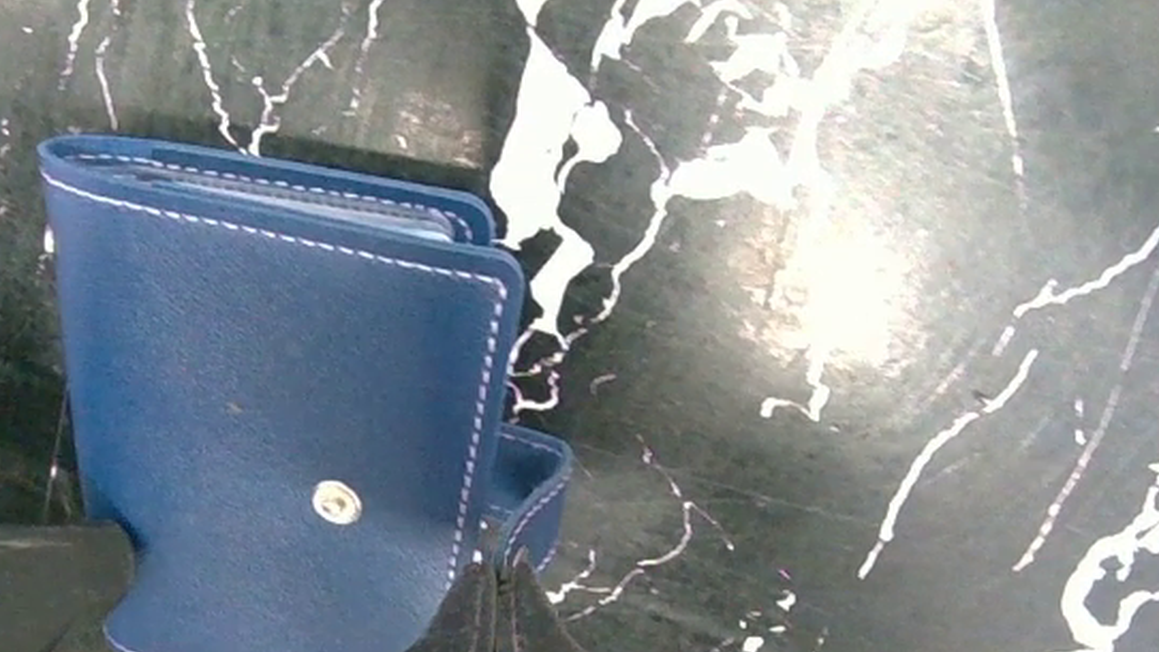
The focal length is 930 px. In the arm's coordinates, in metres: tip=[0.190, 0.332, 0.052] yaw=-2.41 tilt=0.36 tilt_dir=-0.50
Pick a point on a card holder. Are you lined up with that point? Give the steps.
Card holder: at (289, 293)
Where the gripper would land: (472, 522)
Offset right in the picture ≈ -0.028 m
Offset up in the picture ≈ 0.041 m
Picture right, in the arm's axes = (cos(yaw), sin(yaw)) = (cos(-2.41), sin(-2.41)) = (-0.744, -0.668)
Picture up, in the arm's axes = (-sin(yaw), cos(yaw)) = (0.668, -0.744)
Move = offset right * picture right + offset up * picture up = -0.028 * (-0.744, -0.668) + 0.041 * (0.668, -0.744) = (0.048, -0.012) m
Goal = tip + move = (0.190, 0.332) + (0.048, -0.012) = (0.238, 0.320) m
Distance to move = sqrt(0.048^2 + (-0.012)^2) = 0.049 m
Lined up (within 0.02 m)? 0.049 >= 0.02, so no
